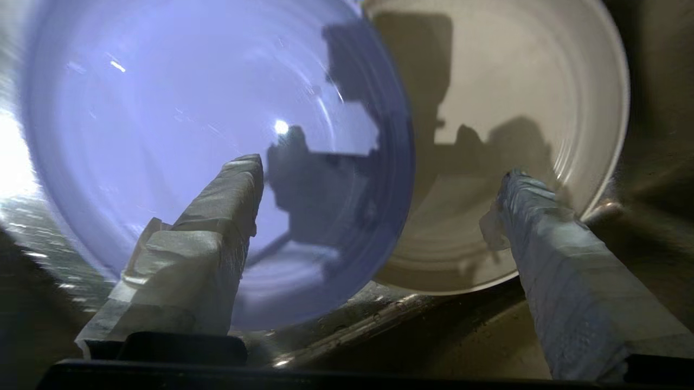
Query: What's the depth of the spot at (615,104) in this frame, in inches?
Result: 8.8 inches
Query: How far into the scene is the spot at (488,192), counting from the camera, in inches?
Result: 10.3 inches
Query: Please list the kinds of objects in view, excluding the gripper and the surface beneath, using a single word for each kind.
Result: Dishes
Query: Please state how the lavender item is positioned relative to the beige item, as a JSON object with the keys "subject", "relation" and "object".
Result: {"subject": "lavender item", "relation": "next to and partly overlapping", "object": "beige item"}
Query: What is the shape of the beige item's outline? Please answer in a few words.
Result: Round
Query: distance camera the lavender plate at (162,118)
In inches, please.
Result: 8.3 inches
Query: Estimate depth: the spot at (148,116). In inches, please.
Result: 8.2 inches
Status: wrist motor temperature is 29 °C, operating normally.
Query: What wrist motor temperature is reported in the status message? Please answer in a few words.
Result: 29 °C
